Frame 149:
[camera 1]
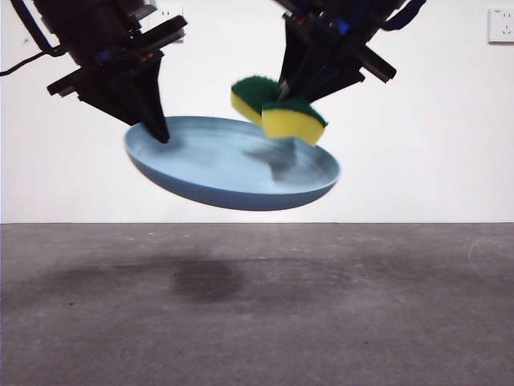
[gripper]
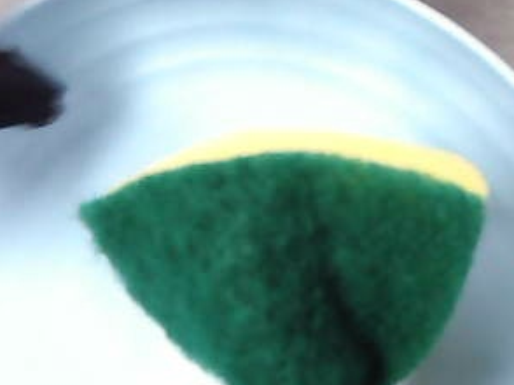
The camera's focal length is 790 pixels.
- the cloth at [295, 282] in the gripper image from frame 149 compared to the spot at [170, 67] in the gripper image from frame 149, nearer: The cloth at [295, 282] in the gripper image from frame 149
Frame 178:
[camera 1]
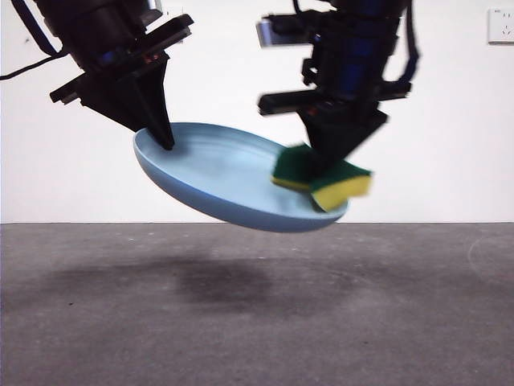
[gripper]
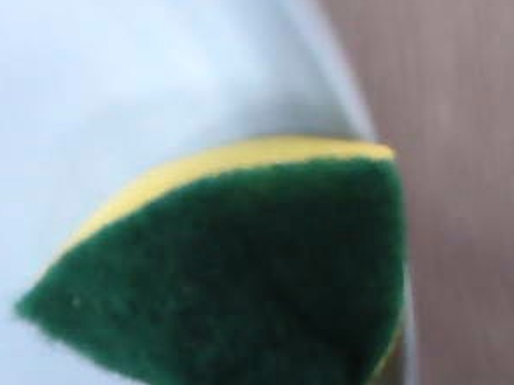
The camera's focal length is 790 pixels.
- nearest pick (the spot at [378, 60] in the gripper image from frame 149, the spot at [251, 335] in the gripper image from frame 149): The spot at [251, 335] in the gripper image from frame 149
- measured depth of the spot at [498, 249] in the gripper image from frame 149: 21.9 cm
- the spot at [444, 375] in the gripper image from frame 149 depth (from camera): 23.0 cm
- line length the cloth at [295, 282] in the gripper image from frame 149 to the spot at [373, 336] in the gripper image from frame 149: 1.6 cm
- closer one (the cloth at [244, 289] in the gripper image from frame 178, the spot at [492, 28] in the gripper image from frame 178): The cloth at [244, 289] in the gripper image from frame 178
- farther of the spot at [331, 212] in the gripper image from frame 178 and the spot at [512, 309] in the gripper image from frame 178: The spot at [512, 309] in the gripper image from frame 178
